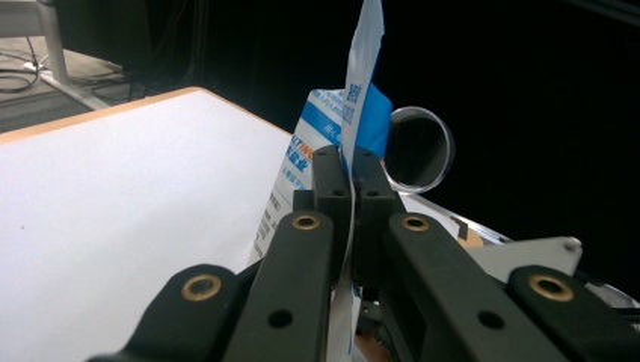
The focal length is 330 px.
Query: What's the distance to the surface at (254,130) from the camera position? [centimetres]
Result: It's 54.0 cm away.
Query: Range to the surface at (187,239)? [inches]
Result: Its depth is about 13.1 in.
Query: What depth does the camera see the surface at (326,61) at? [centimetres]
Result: 134.8 cm or so.
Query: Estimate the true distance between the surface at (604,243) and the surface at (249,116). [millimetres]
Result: Around 1453 mm.
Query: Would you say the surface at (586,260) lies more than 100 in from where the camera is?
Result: No.
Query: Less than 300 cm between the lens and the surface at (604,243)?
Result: Yes.
